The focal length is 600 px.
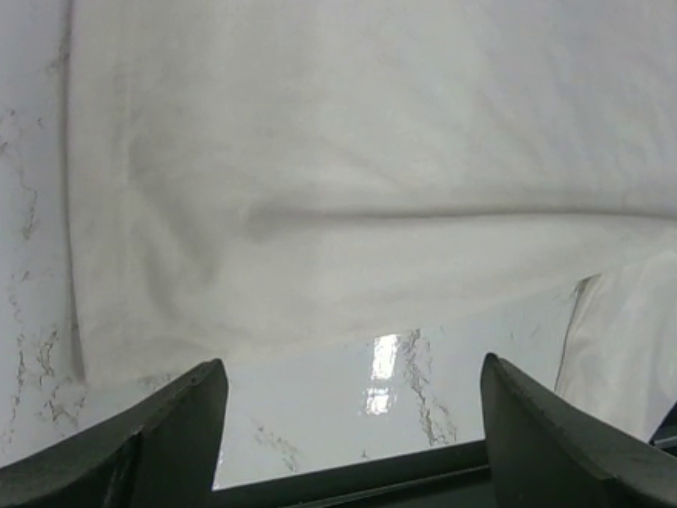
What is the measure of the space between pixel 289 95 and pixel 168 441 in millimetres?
242

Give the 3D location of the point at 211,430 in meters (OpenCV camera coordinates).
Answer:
(-0.028, 0.039, 0.130)

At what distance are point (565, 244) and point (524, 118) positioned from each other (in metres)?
0.09

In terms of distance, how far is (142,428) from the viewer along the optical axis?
9.6 cm

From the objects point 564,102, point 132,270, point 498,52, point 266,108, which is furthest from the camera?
point 564,102

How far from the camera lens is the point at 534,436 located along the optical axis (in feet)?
0.33

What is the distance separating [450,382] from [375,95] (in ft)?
0.63

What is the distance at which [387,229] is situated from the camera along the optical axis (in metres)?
0.35

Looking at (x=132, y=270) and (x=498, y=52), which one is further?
(x=498, y=52)

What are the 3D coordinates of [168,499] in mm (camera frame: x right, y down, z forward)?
(-29, 42, 100)

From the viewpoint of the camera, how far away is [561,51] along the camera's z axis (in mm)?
404

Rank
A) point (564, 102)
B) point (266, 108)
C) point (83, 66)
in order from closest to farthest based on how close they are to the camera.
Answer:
point (83, 66) → point (266, 108) → point (564, 102)

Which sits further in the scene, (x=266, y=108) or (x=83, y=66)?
(x=266, y=108)

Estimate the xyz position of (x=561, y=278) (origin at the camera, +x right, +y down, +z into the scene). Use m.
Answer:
(0.157, 0.017, 0.419)

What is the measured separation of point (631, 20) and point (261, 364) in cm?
35.6

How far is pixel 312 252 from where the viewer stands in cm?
33.4

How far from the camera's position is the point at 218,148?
0.987 ft

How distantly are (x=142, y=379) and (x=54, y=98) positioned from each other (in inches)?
5.28

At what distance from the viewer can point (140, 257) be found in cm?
28.9

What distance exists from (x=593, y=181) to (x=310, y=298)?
0.788 feet

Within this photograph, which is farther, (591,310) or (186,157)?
(591,310)

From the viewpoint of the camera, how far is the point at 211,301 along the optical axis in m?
0.31

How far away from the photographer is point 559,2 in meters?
0.40
